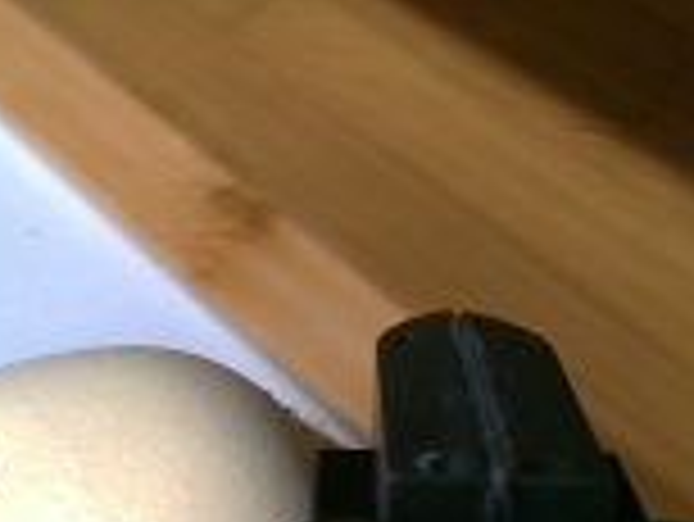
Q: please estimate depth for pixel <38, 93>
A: The camera is separated from pixel <38, 93> by 8.0 in.
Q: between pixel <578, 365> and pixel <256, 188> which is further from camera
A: Ranking pixel <578, 365> and pixel <256, 188> by depth, the farther comes out as pixel <256, 188>.
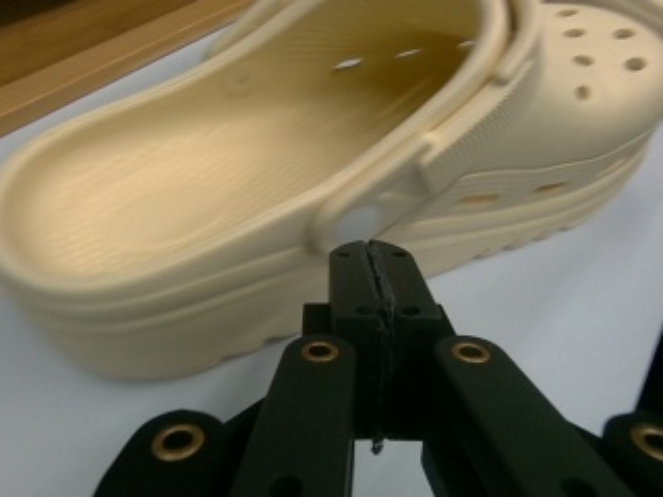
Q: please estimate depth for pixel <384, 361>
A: The camera is separated from pixel <384, 361> by 3.1 in.
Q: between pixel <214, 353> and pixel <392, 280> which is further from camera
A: Ranking pixel <214, 353> and pixel <392, 280> by depth, the farther comes out as pixel <214, 353>.
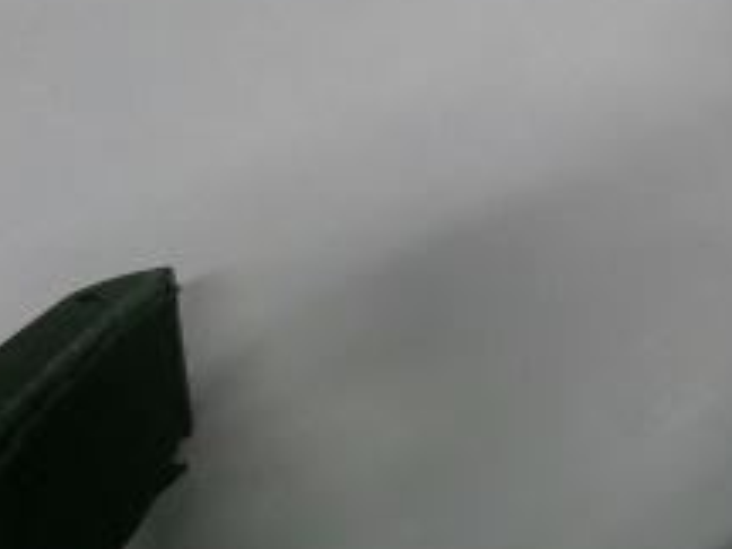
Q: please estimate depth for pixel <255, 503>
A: The camera is separated from pixel <255, 503> by 3.6 in.
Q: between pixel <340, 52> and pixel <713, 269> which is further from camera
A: Ranking pixel <340, 52> and pixel <713, 269> by depth, the farther comes out as pixel <340, 52>.
